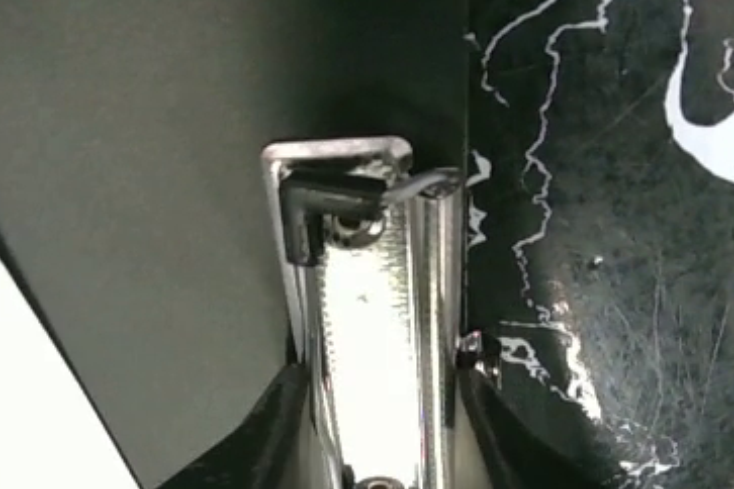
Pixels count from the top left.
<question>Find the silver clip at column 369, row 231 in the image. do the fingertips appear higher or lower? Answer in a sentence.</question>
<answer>The fingertips are lower in the image.</answer>
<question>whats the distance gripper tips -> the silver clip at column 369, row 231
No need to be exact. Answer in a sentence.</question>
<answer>The Euclidean distance from the gripper fingertips to the silver clip at column 369, row 231 is 0.04 m.</answer>
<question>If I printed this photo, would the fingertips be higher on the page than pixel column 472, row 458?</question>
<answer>Yes.</answer>
